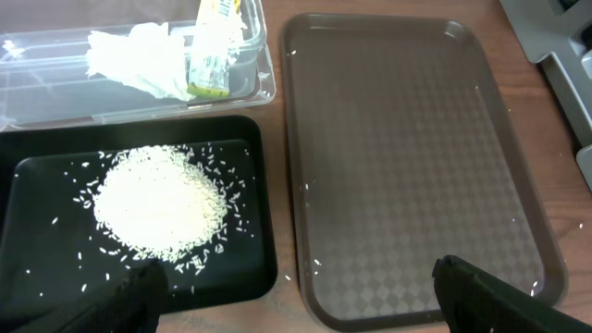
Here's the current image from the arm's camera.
quick check: the brown tray at pixel (413, 193) left or right of the tool tip
right
My fingers vs the black tray at pixel (42, 244): how far apart, left to right? I need it in inches. Digits only. Positive means right.
-9.9
How much reach is still needed along the approach axis to get level with the black tray at pixel (42, 244)? I need it in inches. Digits only.
6.2
Still short of the brown tray at pixel (413, 193) after the jaws advance 20 inches straight ahead? (Y/N)
N
